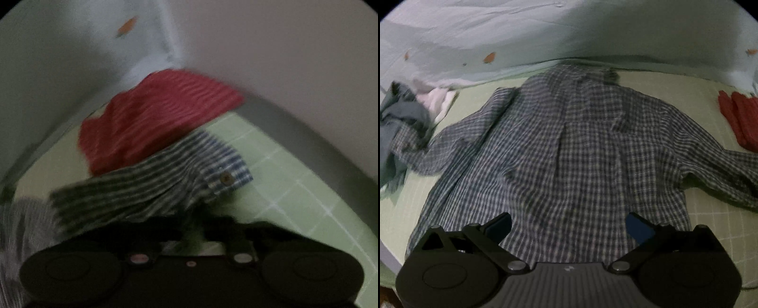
The camera sees the checked shirt at <569, 151> at a depth of 30.0 centimetres.
Seen from the camera, the green gridded bed sheet at <712, 225> lies at a depth of 21.2 centimetres.
As far as I can tell, point <537, 197> is 27.6 centimetres from the camera.
Of point <571, 75> and point <515, 224>, the one with the larger depth is point <571, 75>.
The range from the camera to point <712, 180> is 22.7 centimetres.
